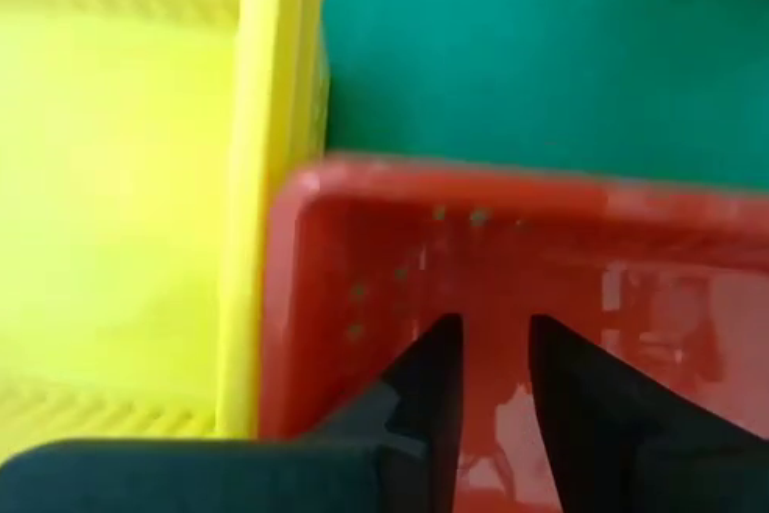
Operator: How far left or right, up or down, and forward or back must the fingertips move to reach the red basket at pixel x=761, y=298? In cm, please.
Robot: Right by 7.1 cm, up by 0.1 cm and forward by 2.2 cm
